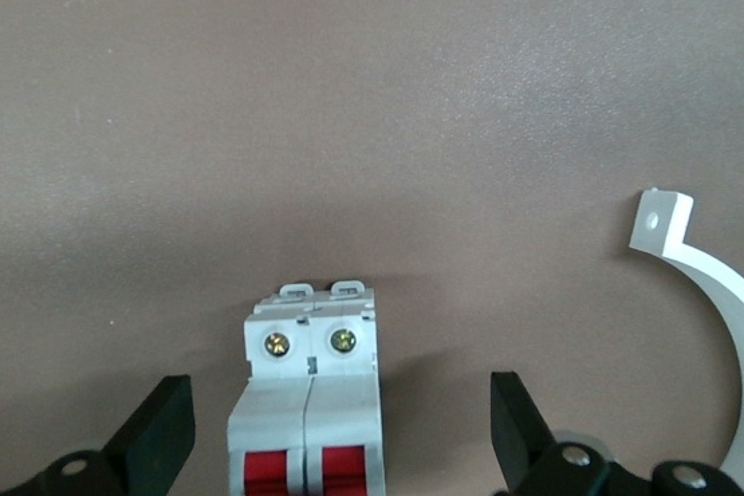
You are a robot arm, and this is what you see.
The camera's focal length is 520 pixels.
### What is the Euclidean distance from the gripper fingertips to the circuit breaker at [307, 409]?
About 41 millimetres

